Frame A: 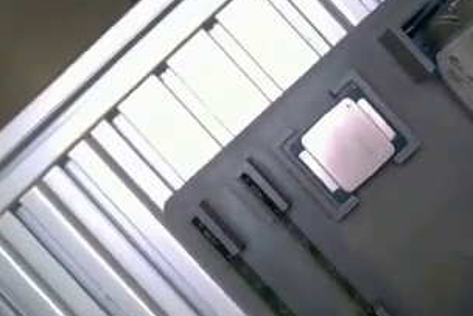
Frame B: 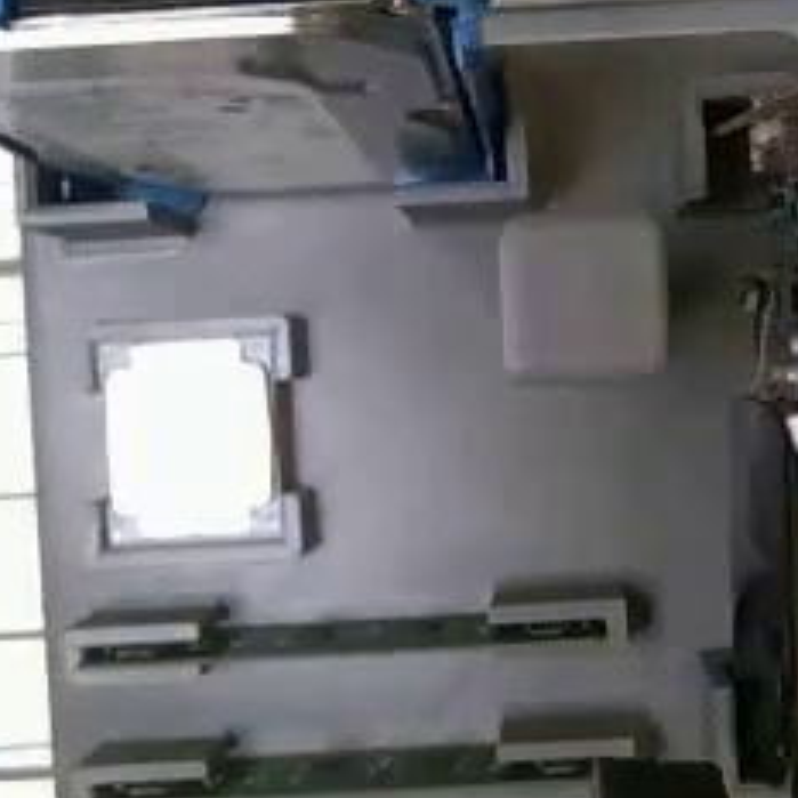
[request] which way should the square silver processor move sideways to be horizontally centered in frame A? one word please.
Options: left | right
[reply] left
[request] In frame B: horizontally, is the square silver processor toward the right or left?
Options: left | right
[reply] left
